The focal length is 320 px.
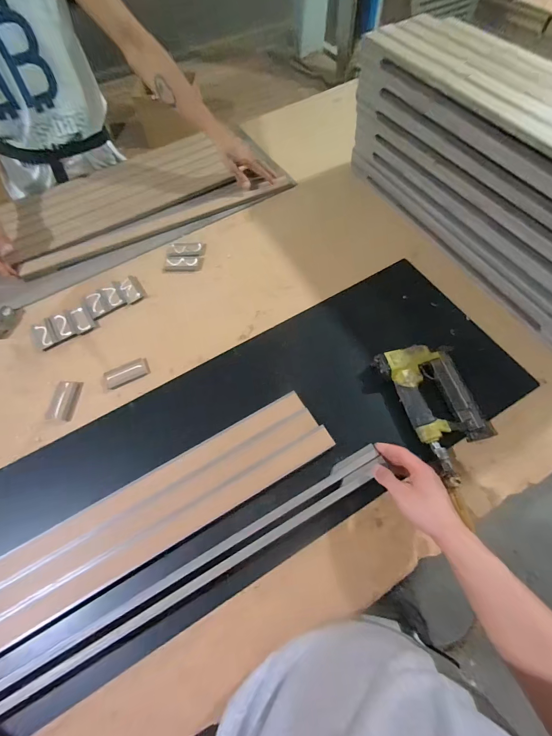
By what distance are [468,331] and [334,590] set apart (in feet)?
1.724

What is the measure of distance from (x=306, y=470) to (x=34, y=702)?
47.3 cm

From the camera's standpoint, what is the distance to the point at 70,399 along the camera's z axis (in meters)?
0.619

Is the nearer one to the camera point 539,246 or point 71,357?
point 539,246

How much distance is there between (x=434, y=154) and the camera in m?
0.628

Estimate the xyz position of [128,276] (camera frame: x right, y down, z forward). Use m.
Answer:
(-0.349, -0.216, 0.751)

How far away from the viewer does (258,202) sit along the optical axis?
0.857 m

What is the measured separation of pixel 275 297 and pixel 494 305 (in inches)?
18.34

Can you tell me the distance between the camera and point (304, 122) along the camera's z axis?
1.033 metres

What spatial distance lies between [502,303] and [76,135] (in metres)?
1.100

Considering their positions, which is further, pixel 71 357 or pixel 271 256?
pixel 271 256

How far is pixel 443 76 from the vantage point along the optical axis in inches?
22.46

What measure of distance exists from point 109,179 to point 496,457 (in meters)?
1.134

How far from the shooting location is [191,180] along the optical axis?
93.8 centimetres

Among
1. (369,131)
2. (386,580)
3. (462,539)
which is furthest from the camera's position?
(369,131)

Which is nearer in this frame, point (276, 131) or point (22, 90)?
point (22, 90)

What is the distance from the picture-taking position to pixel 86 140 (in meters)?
0.841

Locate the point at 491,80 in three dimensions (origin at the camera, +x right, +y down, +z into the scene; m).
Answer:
(0.368, -0.491, 0.543)

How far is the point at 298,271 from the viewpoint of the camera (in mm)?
746

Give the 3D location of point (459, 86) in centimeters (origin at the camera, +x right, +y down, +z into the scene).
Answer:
(32.1, -49.1, 55.5)

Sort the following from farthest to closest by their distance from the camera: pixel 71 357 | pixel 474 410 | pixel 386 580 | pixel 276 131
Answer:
pixel 276 131
pixel 71 357
pixel 474 410
pixel 386 580

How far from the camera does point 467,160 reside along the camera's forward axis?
582 mm

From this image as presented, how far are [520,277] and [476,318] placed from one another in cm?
12.2
